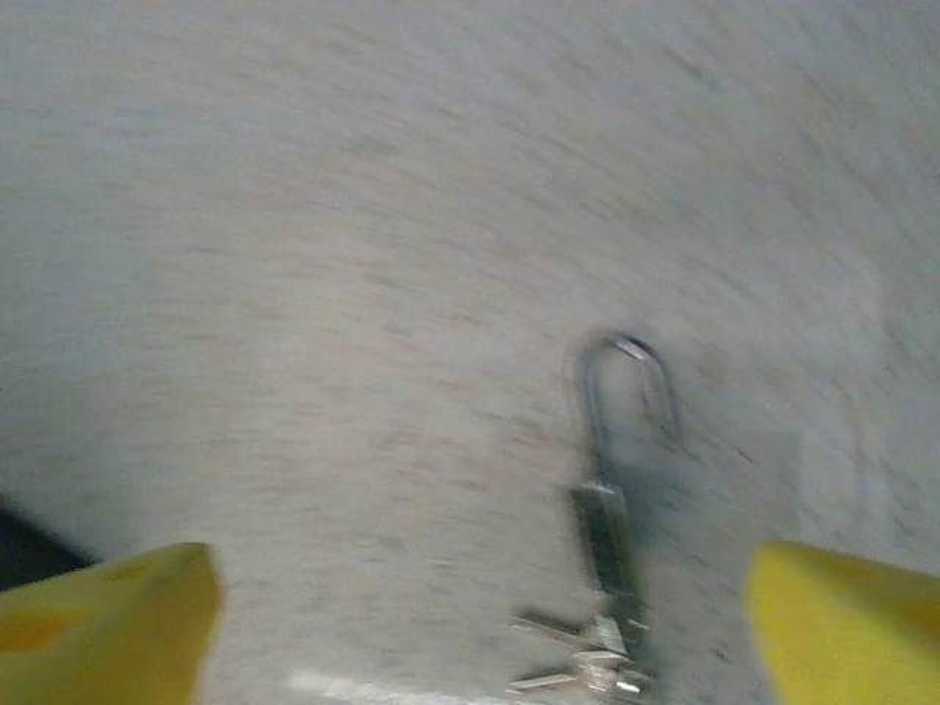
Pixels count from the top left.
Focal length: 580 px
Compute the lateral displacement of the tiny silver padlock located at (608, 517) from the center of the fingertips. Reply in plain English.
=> To line the gripper up with the tiny silver padlock located at (608, 517), it needs to move 3.6 cm right.
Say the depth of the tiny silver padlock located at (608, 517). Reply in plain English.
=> The distance between the lens and the tiny silver padlock located at (608, 517) is 15.7 cm.
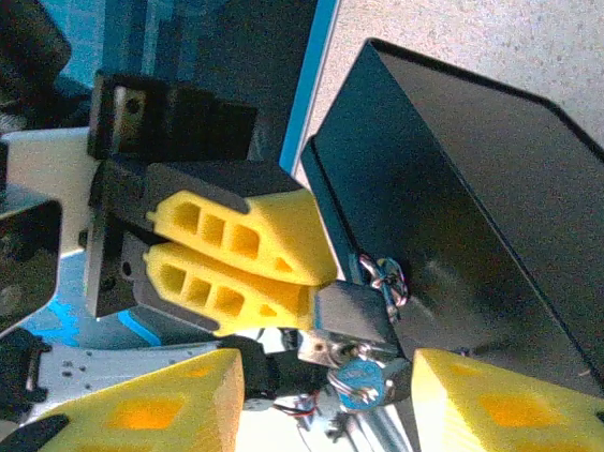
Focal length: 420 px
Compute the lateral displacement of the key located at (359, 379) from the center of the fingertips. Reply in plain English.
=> To line the gripper up with the key located at (359, 379), it needs to move 1.0 cm right.
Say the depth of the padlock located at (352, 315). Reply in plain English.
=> The distance between the lens and the padlock located at (352, 315) is 13.5 cm.
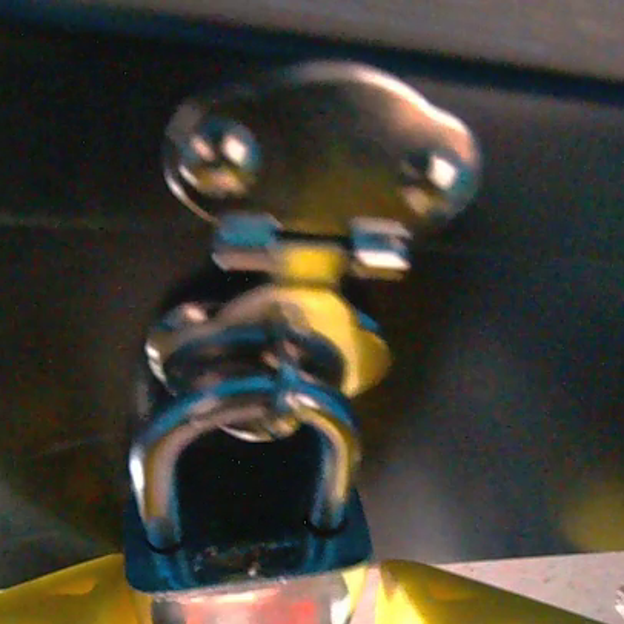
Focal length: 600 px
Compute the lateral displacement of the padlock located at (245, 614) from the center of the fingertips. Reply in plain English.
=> To line the gripper up with the padlock located at (245, 614), it needs to move 0.2 cm left.
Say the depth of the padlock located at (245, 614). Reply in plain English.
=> The distance between the lens and the padlock located at (245, 614) is 7.9 cm.
